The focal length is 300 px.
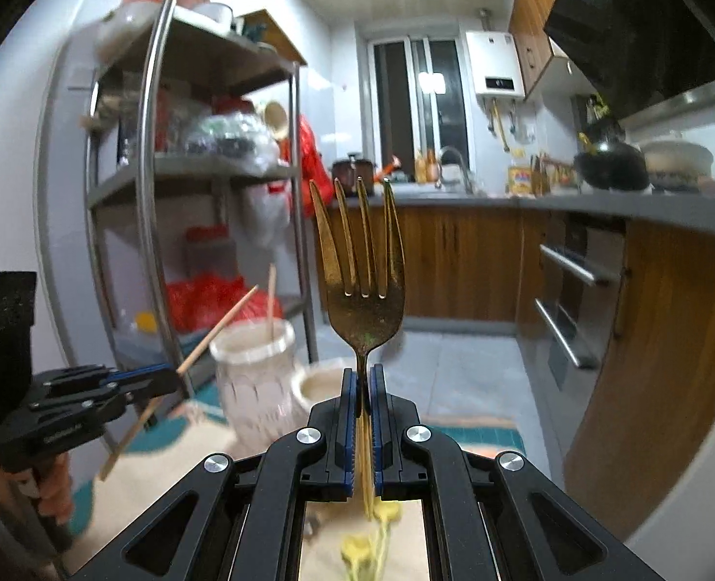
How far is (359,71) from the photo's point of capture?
177.5cm

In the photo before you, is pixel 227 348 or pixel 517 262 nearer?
pixel 227 348

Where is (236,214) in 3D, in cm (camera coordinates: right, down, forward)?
(-48.1, -30.3, 109.6)

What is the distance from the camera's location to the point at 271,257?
136.6 cm

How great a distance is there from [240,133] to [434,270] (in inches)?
49.27

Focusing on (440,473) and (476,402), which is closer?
(440,473)

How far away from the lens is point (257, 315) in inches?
28.72

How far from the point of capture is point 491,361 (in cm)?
133.8

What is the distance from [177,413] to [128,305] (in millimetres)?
552

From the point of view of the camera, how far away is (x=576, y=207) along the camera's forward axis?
59.9cm

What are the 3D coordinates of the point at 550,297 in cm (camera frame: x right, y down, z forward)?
(68.7, 1.8, 90.8)

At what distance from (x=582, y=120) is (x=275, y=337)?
6.504 ft

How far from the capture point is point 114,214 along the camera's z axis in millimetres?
606

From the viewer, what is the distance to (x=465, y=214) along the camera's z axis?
1.450 m

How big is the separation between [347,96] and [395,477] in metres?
2.289

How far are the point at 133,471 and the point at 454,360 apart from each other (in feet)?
4.549

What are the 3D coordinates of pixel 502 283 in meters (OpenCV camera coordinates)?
(0.776, -0.041, 1.480)

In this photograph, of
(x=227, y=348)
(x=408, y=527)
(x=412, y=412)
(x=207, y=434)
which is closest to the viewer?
(x=412, y=412)

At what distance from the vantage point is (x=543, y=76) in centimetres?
107.5

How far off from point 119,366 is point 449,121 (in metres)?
2.366

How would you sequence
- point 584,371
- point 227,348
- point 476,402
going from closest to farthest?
point 227,348 < point 584,371 < point 476,402

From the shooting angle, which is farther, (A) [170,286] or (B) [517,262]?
(B) [517,262]

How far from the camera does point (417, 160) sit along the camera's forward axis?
2002 millimetres
